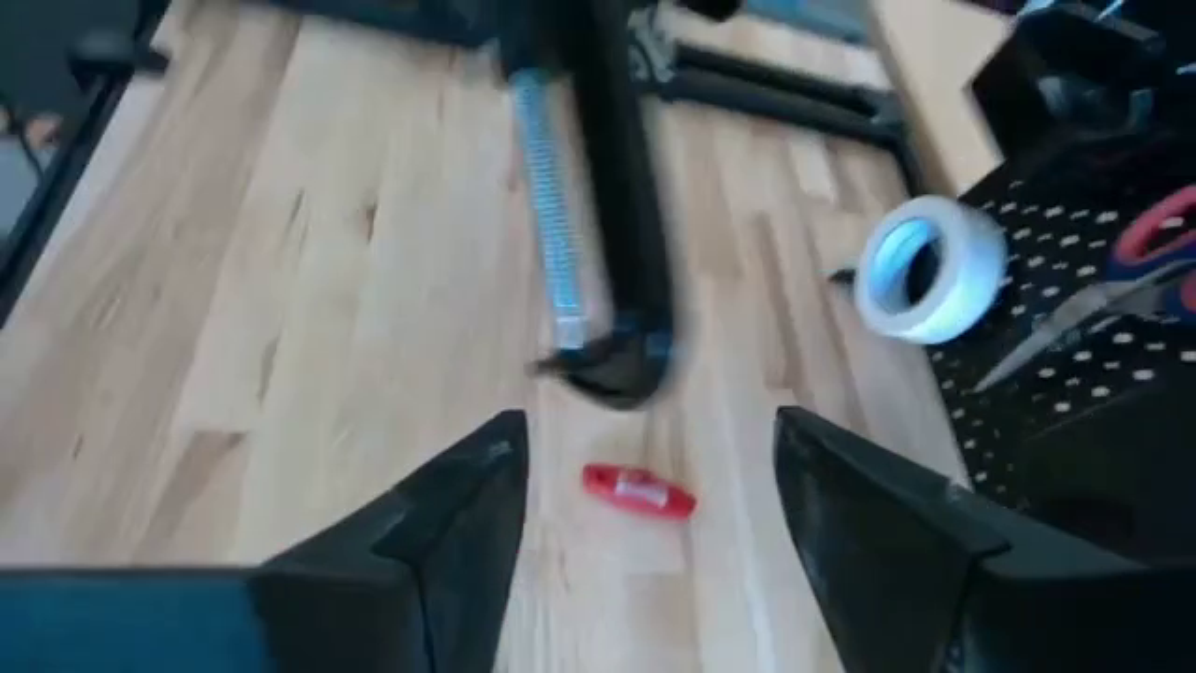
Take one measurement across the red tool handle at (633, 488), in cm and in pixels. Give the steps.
Actual size ≈ 7.5 cm
Edges: (583, 476), (694, 504)
Apparent size = √((694 − 583)² + (504 − 476)²) = 114 px
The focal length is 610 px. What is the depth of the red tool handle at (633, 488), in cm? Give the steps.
Depth = focal length × actual size ÷ apparent size = 610 × 7.5 ÷ 114 = 40.1 cm
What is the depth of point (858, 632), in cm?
8.2
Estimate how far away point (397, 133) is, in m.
0.495
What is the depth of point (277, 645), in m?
0.037
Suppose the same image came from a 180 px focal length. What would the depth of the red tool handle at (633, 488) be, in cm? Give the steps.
Depth = focal length × actual size ÷ apparent size = 180 × 7.5 ÷ 114 = 11.8 cm
